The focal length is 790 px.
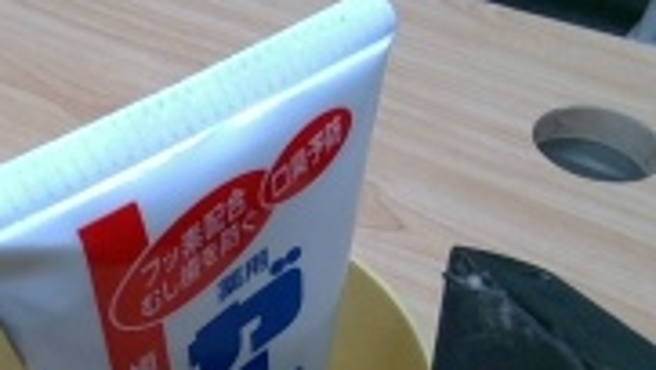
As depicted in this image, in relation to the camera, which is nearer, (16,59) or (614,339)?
(614,339)

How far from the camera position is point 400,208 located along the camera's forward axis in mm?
318

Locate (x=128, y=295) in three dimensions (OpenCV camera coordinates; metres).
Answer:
(-0.023, 0.012, 0.087)

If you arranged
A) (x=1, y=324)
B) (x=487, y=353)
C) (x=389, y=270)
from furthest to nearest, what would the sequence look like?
(x=389, y=270)
(x=487, y=353)
(x=1, y=324)

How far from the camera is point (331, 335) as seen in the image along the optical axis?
0.124m

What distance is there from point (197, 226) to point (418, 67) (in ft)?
1.031

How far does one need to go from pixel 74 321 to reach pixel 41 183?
0.056 feet

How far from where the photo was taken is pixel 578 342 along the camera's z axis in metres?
0.082

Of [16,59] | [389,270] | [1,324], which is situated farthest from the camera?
[16,59]

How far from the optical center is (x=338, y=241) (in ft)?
0.371

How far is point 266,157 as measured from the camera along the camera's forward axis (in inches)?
3.68

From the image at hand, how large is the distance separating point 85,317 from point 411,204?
0.241 m

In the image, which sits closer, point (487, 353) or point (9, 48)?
point (487, 353)

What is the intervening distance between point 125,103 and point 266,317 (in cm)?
27.0

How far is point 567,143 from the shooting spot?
0.373 m

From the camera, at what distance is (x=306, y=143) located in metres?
0.098

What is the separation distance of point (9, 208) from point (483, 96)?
321 millimetres

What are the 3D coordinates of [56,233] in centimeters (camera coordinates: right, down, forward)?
(-2.8, 0.5, 7.8)

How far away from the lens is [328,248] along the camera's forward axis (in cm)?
11.1

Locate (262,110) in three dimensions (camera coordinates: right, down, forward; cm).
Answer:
(-0.8, -0.8, 9.2)

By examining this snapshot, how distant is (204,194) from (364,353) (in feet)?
0.255

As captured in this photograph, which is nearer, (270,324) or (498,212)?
(270,324)

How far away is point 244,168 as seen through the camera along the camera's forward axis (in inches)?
3.60
